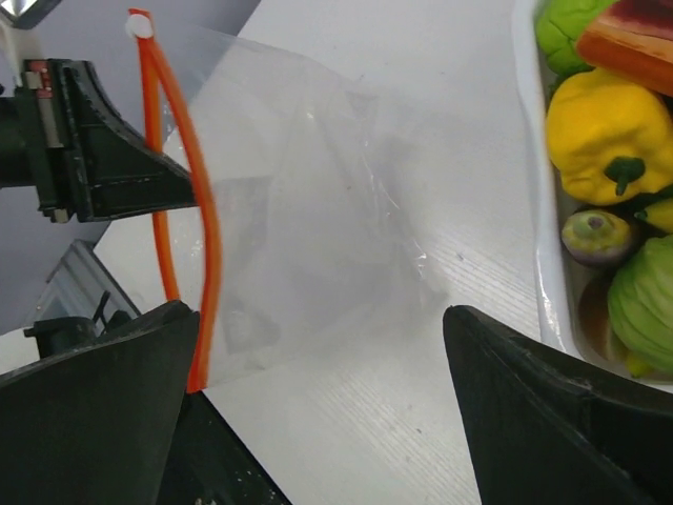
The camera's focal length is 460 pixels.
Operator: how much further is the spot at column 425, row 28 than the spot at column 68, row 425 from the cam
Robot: by 47.4 centimetres
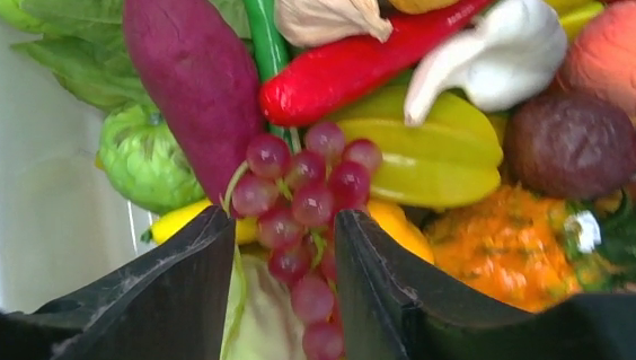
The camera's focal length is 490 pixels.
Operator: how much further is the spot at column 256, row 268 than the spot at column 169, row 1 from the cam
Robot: by 3.7 centimetres
